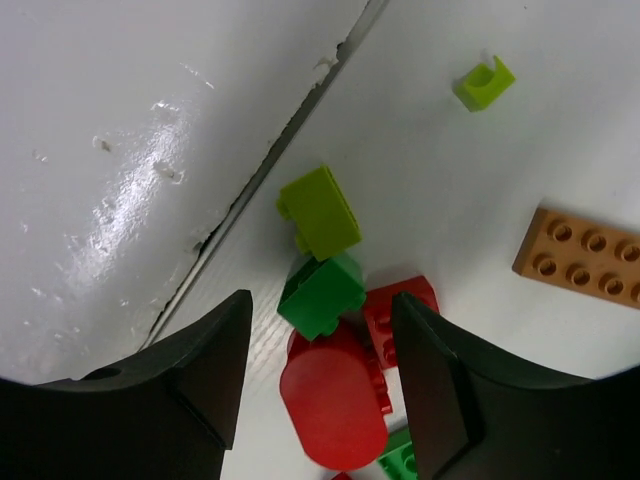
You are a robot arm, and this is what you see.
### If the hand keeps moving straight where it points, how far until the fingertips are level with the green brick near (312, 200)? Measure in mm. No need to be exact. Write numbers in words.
Twenty-six millimetres.

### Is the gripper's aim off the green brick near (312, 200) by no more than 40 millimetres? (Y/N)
Y.

